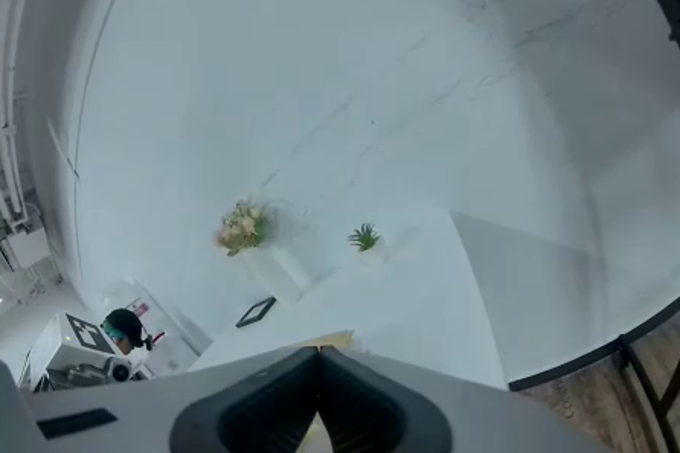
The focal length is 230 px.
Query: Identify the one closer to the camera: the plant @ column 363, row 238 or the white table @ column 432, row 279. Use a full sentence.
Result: Comparing the plant @ column 363, row 238 with the white table @ column 432, row 279, the nearer to the camera is the white table.
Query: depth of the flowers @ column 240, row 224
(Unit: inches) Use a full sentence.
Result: From the lens, the flowers @ column 240, row 224 is about 22.9 in away.
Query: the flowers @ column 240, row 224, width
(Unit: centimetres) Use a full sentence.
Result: The true width of the flowers @ column 240, row 224 is 16.6 cm.
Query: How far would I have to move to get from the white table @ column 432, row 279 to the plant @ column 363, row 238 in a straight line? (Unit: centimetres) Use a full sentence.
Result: The distance from the white table @ column 432, row 279 to the plant @ column 363, row 238 is 18.9 cm.
